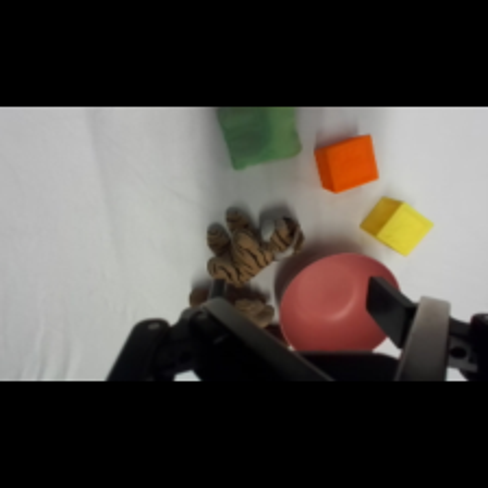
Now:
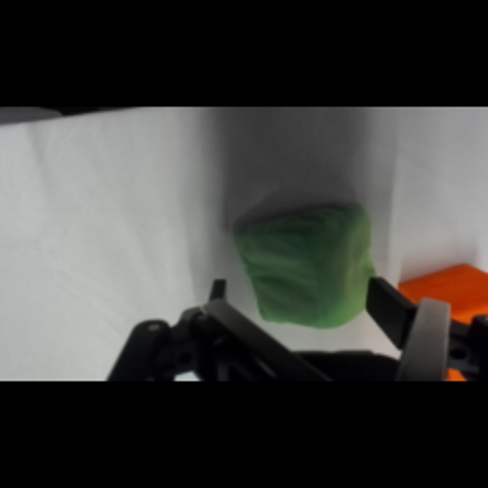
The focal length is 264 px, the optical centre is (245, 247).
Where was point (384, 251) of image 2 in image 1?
[305, 128]
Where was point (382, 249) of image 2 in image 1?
[304, 127]
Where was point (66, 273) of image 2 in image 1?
[111, 138]
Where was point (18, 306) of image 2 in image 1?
[78, 161]
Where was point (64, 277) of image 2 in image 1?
[110, 141]
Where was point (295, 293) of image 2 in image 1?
[251, 139]
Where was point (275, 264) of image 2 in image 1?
[241, 124]
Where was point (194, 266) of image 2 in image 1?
[193, 135]
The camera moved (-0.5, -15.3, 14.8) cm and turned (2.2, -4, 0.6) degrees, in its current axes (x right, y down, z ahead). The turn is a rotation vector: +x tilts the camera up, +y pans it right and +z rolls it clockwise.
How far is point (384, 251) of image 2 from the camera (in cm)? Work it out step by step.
In image 1: (305, 128)
Lens distortion: small
Corrected for the turn = (305, 128) rotated by (-2.2, 4, -0.6) degrees = (322, 137)
Parallax in y = 137 - 251 = -114 px
Pixels from centre = 137 - 247 = -110 px
Depth = (focal length * move down - pixels from centre * move ahead) / parallax = (264 * (-15.3) - (-110) * 14.8) / (-114) = (-4039.2 - (-1628)) / (-114) = -2411.2 / (-114) = 21.2 cm
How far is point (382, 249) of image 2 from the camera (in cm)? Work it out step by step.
In image 1: (304, 127)
Lens distortion: small
Corrected for the turn = (304, 127) rotated by (-2.2, 4, -0.6) degrees = (321, 136)
Parallax in y = 136 - 249 = -113 px
Pixels from centre = 136 - 247 = -111 px
Depth = (focal length * move down - pixels from centre * move ahead) / parallax = (264 * (-15.3) - (-111) * 14.8) / (-113) = (-4039.2 - (-1642.8)) / (-113) = -2396.4 / (-113) = 21.2 cm
